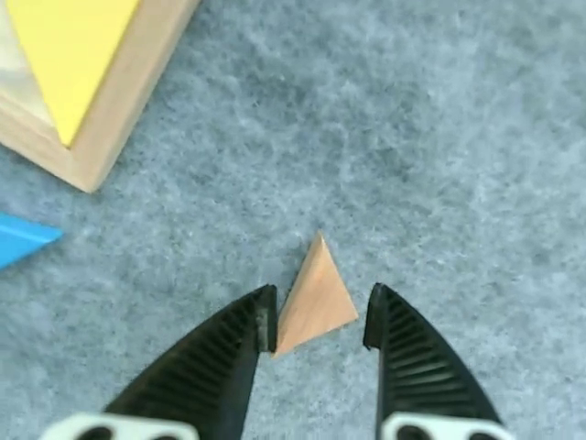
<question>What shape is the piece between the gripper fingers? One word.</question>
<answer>Triangle</answer>
<question>Report the depth value at the light blue triangle seen at (x=23, y=240).</question>
<answer>Roughly 132mm.</answer>
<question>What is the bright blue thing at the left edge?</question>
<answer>a pointed blue piece</answer>
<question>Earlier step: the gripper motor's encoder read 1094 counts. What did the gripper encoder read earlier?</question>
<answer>It read 1094 counts.</answer>
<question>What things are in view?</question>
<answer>yellow piece, wooden frame, blue piece, orange-tan piece, gripper fingers, grey surface</answer>
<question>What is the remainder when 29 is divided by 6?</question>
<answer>five</answer>
